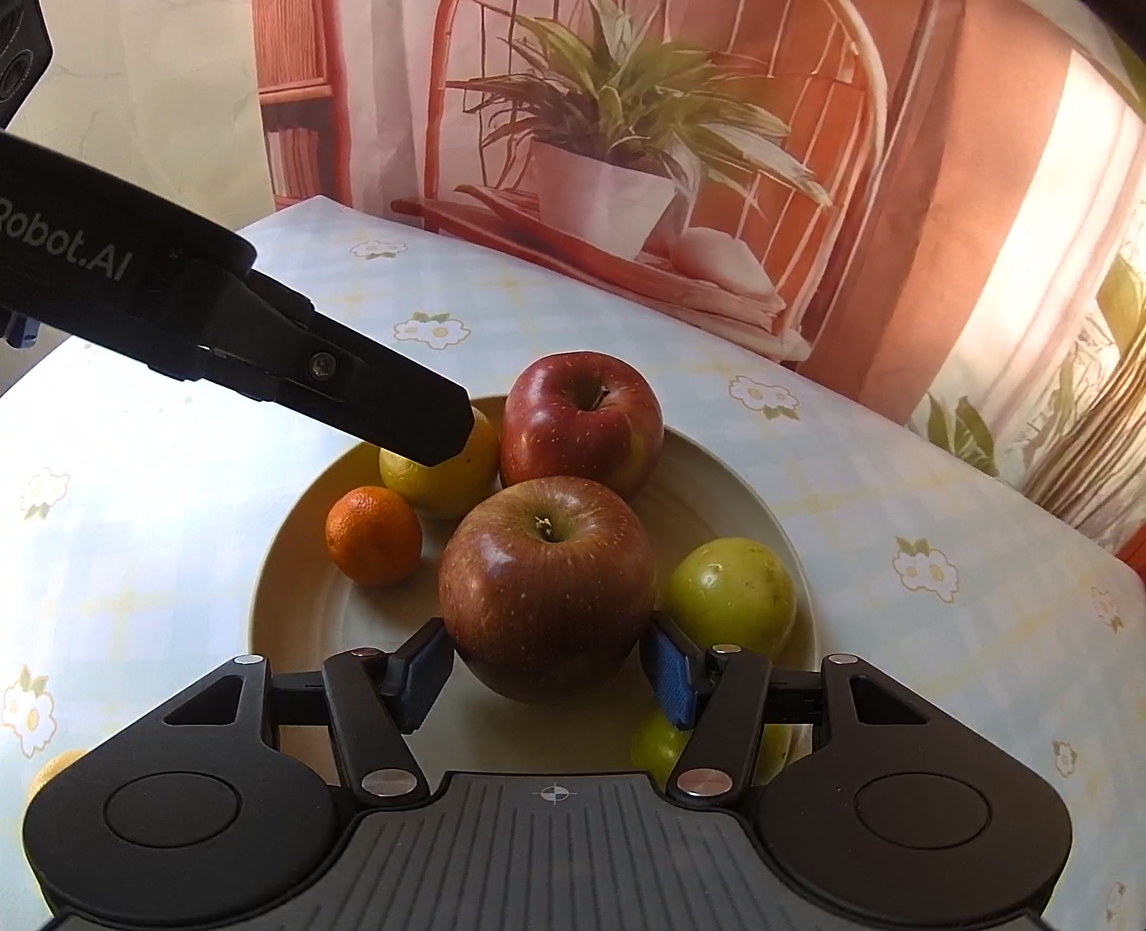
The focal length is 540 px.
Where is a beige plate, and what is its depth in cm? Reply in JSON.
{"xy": [308, 612], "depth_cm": 17.4}
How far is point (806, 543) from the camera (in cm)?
22.5
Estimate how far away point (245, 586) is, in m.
0.190
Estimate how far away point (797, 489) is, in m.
0.247
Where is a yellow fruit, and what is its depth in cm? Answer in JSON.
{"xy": [448, 489], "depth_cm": 18.8}
